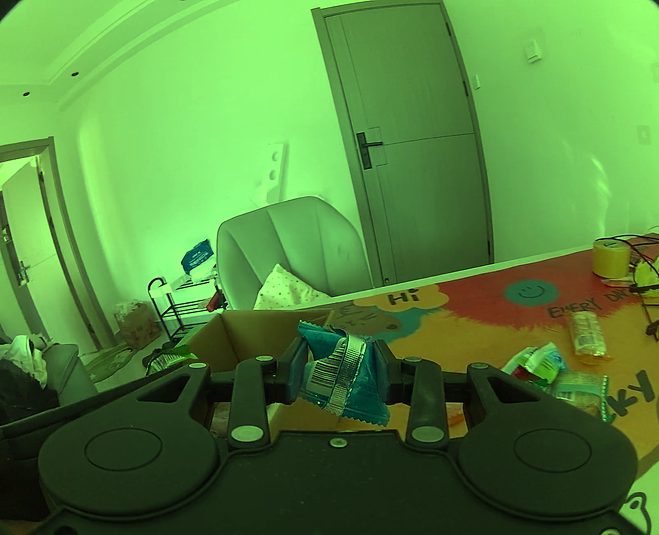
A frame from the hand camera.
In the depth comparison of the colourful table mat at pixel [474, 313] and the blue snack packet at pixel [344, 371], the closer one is the blue snack packet.
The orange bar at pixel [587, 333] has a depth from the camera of 26 centimetres.
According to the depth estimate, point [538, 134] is 101 centimetres from the camera.
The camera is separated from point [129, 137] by 175 centimetres.
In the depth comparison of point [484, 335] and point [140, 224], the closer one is point [484, 335].
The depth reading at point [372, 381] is 12 centimetres.
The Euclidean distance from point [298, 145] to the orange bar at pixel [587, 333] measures 179 centimetres.
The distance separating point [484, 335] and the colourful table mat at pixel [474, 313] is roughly 6 centimetres.
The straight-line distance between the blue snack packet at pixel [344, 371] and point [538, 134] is 138 centimetres.
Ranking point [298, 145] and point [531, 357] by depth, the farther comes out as point [298, 145].
